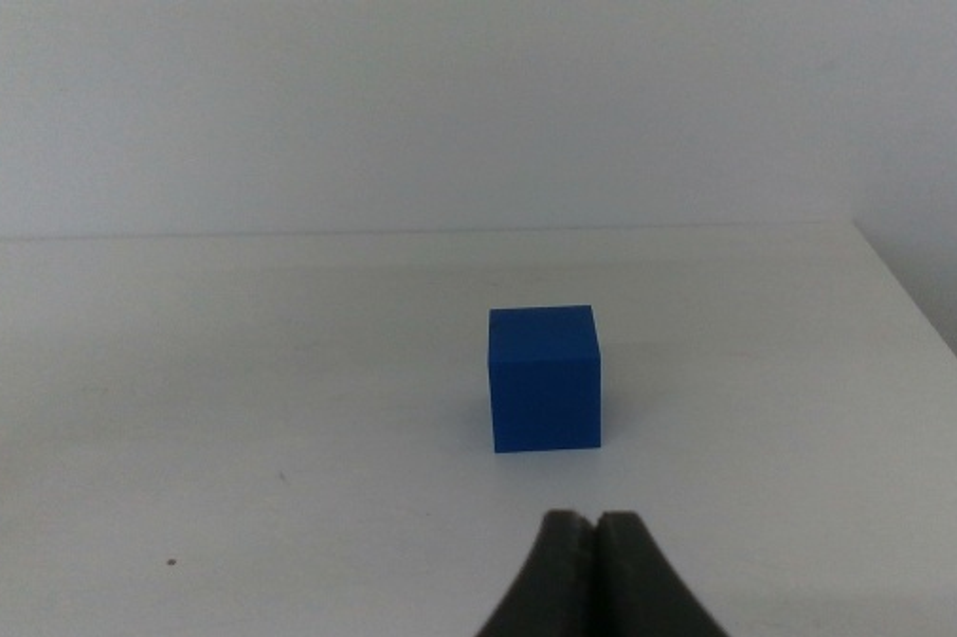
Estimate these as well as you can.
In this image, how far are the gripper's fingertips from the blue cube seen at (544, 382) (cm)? 26.5 centimetres
